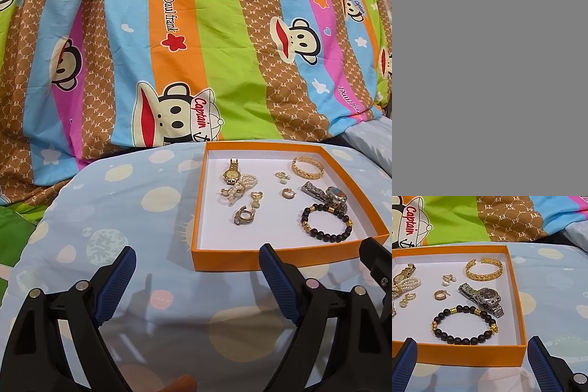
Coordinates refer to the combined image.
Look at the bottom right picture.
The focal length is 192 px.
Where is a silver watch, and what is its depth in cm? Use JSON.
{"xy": [484, 298], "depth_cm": 21.5}
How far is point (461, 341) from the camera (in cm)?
18.6
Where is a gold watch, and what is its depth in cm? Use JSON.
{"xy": [403, 274], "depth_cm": 28.8}
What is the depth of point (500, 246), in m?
0.31
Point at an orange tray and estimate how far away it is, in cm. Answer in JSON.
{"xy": [440, 355], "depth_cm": 15.7}
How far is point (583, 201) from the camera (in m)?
0.44
